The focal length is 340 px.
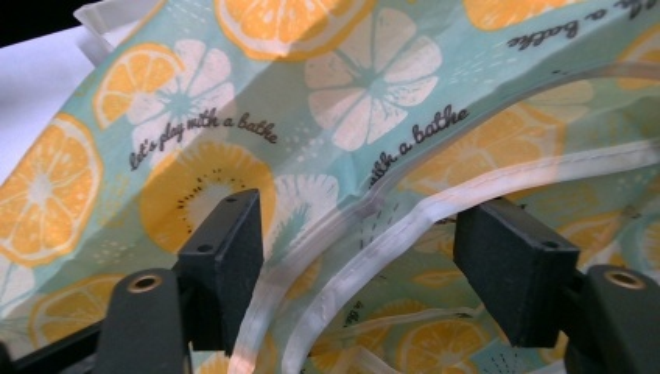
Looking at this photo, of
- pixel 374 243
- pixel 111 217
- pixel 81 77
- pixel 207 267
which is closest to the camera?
pixel 207 267

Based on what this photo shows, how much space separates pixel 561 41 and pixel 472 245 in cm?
5.0

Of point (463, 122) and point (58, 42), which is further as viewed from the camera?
point (58, 42)

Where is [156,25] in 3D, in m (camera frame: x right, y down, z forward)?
(-0.054, -0.050, 0.105)

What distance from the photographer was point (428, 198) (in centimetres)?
8.4

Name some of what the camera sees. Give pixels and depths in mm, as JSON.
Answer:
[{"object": "printed fabric", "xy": [351, 100], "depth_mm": 93}]

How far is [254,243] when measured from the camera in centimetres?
8.6

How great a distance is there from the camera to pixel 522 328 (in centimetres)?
6.9

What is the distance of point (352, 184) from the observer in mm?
83

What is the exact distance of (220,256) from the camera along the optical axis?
6.5 cm

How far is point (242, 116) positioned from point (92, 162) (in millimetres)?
55

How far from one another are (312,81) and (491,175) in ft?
0.183

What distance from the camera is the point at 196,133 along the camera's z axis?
0.327 ft

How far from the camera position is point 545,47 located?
0.070m

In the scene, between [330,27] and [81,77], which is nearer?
[330,27]

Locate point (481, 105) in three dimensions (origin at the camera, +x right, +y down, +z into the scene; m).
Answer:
(0.033, -0.018, 0.073)

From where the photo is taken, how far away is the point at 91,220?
0.109m

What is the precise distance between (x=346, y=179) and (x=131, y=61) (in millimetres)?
80
